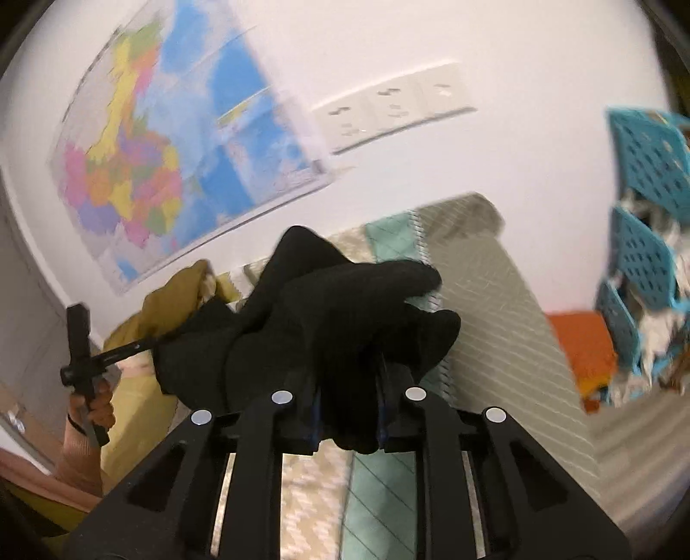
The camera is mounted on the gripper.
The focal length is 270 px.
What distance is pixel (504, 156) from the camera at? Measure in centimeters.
34.1cm
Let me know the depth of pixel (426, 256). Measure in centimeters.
38.8cm
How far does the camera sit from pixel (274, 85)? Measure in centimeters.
32.4cm
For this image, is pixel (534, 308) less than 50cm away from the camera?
yes
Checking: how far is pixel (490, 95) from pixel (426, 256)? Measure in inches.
11.0in
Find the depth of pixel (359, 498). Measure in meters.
0.174m
